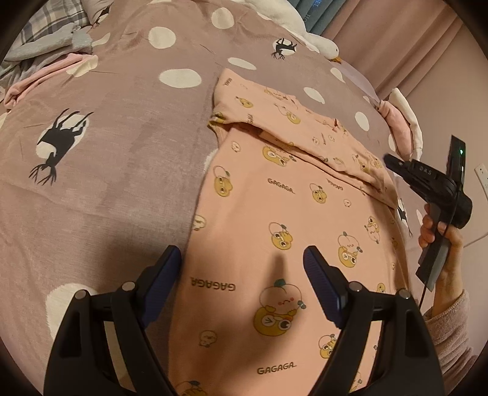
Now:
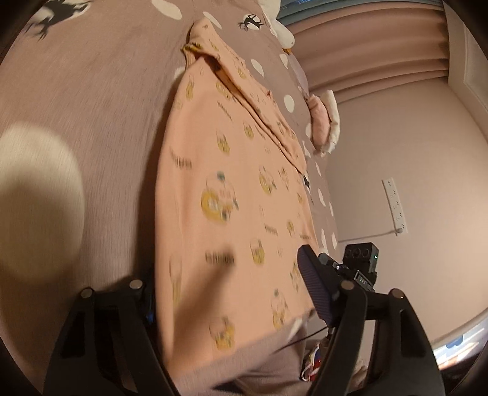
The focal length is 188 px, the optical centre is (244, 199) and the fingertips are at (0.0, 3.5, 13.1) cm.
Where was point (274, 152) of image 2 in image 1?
[357, 201]
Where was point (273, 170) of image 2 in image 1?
[358, 228]
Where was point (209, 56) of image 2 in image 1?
[239, 123]
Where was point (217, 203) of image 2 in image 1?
[274, 319]
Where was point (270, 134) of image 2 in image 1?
[348, 179]
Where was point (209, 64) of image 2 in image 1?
[246, 130]
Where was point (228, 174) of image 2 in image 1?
[290, 274]
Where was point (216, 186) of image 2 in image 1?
[272, 300]
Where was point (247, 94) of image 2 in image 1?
[305, 146]
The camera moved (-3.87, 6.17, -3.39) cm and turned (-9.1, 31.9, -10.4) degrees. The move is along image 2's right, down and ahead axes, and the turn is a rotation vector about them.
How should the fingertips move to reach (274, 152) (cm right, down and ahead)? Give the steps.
Match in image 1: (357, 201)
Lens distortion: too large to triangulate
Depth ≈ 33.2 cm
Right of the camera ≈ 5.5 cm
Down from the camera ≈ -8.6 cm
From the fingertips = (right, down, depth) - fingertips = (5.5, -8.6, 33.2) - (0.0, 3.5, 13.1) = (5.5, -12.1, 20.1) cm
If I closed now, would that point be between the fingertips? no
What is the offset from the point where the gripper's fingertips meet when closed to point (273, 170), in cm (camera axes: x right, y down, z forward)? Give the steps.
Match in image 1: (358, 228)
Lens distortion: too large to triangulate
Depth ≈ 30.0 cm
Right of the camera ≈ 4.8 cm
Down from the camera ≈ -4.7 cm
From the fingertips = (right, down, depth) - fingertips = (4.8, -4.7, 30.0) - (0.0, 3.5, 13.1) = (4.8, -8.2, 16.9) cm
If I closed now, would that point be between the fingertips? no
